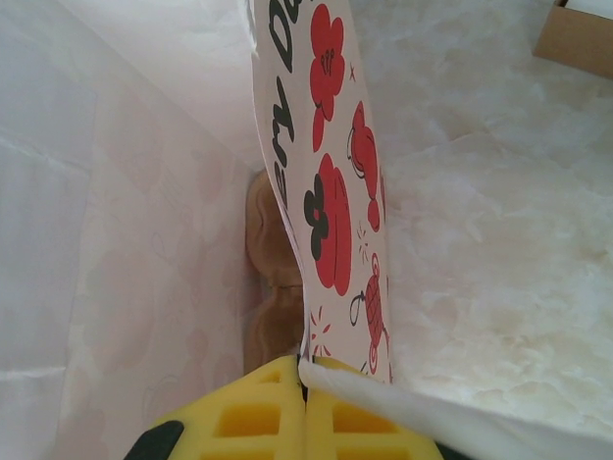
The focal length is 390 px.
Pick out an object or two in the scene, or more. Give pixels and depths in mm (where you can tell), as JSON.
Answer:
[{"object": "printed bag wall", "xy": [334, 190]}, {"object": "brown insert", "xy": [271, 279], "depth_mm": 323}]

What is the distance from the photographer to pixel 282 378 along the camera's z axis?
0.264 ft

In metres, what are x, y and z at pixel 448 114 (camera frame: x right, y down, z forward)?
(0.125, -0.102, 0.338)

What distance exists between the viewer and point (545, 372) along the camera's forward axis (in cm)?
28.0

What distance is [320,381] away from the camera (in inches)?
3.06

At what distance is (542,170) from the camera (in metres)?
0.308

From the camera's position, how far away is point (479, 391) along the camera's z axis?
29.0cm

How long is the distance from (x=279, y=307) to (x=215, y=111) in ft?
0.538

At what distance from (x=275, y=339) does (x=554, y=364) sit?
0.692 feet

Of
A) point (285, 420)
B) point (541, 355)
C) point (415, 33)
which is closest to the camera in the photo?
point (285, 420)

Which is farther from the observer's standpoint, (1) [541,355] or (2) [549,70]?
(2) [549,70]

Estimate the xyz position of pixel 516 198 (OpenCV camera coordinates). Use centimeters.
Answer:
(16.9, -2.5, 30.9)

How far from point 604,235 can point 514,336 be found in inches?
3.97

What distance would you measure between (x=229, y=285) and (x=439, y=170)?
0.201 m

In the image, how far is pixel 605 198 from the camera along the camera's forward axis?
0.954 ft

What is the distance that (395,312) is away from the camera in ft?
1.045

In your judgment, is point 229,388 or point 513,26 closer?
point 229,388

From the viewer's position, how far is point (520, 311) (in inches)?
11.50
